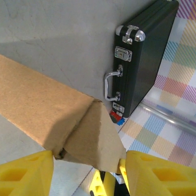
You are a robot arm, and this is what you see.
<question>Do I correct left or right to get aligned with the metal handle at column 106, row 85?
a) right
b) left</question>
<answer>a)</answer>
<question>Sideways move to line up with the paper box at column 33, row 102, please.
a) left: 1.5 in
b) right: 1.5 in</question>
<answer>a)</answer>
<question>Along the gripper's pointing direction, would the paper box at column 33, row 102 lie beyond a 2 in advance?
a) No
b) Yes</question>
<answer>a)</answer>
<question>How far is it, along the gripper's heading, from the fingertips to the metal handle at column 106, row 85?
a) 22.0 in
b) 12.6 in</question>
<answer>b)</answer>
